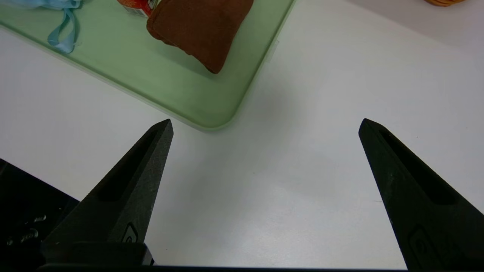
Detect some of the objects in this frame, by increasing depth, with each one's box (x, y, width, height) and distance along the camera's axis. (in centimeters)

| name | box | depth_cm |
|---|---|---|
| brown cloth | [147, 0, 106, 74] | 25.1 |
| green tray | [0, 0, 294, 130] | 30.3 |

